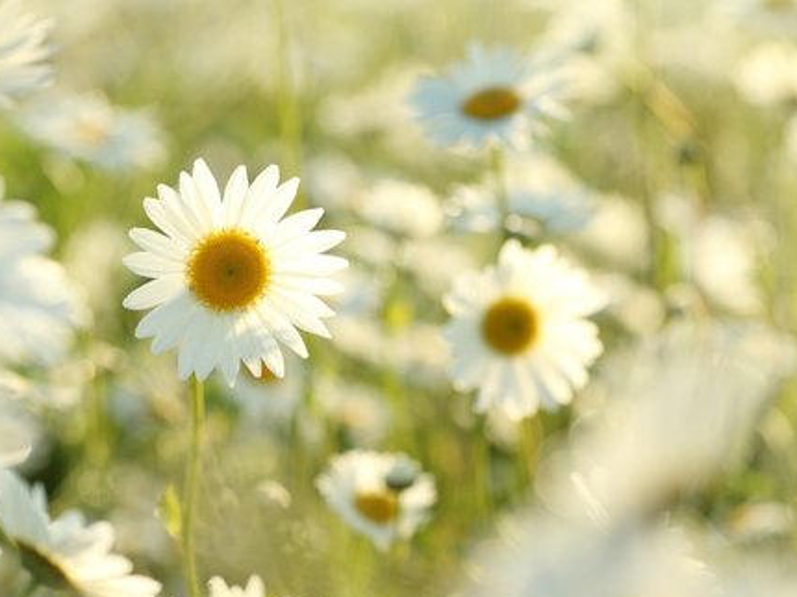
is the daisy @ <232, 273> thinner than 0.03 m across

No.

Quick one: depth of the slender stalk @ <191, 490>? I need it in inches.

17.1 in.

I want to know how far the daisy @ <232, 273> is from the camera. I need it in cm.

45.4 cm.

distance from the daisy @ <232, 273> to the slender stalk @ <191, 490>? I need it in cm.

4.8 cm.

